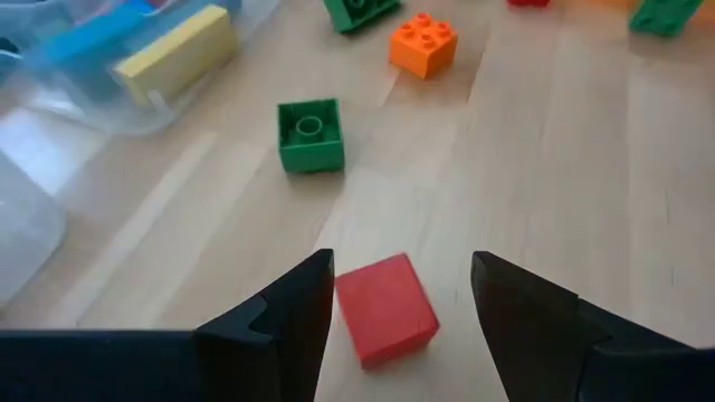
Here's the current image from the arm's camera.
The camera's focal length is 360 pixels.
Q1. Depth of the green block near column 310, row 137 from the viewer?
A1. around 18.0 cm

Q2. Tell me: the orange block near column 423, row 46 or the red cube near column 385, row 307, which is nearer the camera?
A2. the red cube

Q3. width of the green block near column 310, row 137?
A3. around 3.1 cm

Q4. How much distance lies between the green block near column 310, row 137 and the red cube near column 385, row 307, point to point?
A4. around 9.4 cm

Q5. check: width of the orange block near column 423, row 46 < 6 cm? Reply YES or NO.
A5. YES

